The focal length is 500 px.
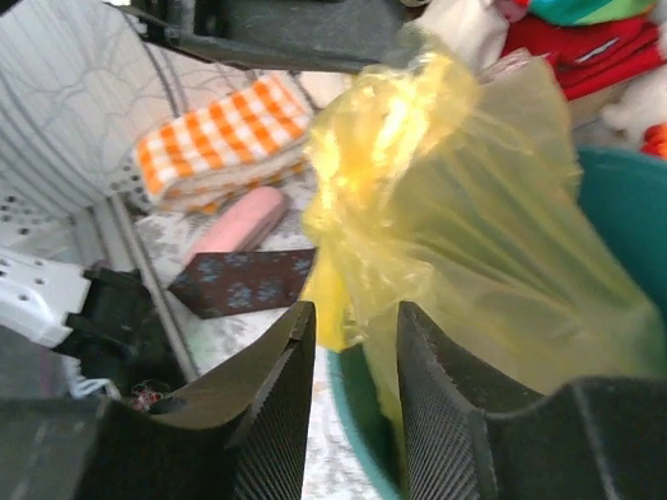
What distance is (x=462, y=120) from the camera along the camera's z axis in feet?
0.512

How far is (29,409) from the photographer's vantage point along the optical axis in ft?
0.116

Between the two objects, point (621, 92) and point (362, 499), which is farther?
point (621, 92)

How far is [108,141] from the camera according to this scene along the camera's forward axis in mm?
730

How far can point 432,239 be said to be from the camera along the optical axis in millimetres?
170

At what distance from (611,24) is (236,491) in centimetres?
71.2

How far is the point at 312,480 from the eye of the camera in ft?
1.524

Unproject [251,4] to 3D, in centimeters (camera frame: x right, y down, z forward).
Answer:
(-2.7, -8.0, 16.0)

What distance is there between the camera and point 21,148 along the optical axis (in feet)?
2.211

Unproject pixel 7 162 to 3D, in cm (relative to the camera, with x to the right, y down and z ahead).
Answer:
(-43.8, -11.8, 67.6)

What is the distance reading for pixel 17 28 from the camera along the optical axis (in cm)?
58.4

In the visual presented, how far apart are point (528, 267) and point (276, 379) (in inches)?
5.41

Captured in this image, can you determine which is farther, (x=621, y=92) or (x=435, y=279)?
(x=621, y=92)

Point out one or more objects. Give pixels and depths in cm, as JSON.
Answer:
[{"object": "bunched bag", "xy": [455, 191], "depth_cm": 16.6}]

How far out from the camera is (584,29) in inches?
23.68

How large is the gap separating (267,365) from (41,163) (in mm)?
737

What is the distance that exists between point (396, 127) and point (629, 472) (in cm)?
13.5

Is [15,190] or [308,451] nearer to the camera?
[308,451]
